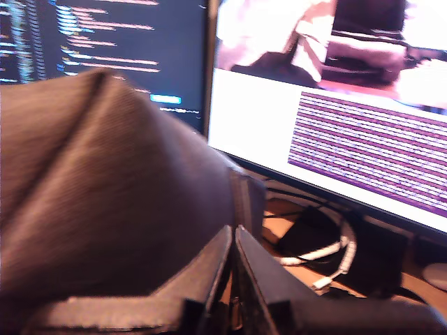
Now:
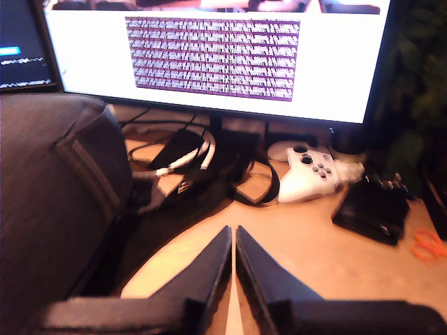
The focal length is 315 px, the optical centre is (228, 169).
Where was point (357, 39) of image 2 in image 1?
out of view
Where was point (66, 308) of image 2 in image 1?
on the gripper
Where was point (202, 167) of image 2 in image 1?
[342, 270]
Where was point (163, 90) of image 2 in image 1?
[318, 173]
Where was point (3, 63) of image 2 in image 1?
[162, 109]
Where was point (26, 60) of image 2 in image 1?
[184, 110]
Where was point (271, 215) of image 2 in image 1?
out of view
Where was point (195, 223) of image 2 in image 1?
out of view
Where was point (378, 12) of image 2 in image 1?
out of view
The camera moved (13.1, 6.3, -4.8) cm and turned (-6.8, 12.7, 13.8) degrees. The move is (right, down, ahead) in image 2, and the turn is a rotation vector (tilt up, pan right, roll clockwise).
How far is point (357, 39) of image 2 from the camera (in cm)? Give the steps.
Match in image 1: out of view, so can't triangulate
Depth ≈ 41.4 cm
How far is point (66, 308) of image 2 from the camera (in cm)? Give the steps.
Match in image 1: it moves with the camera, so can't triangulate
Depth ≈ 5.5 cm
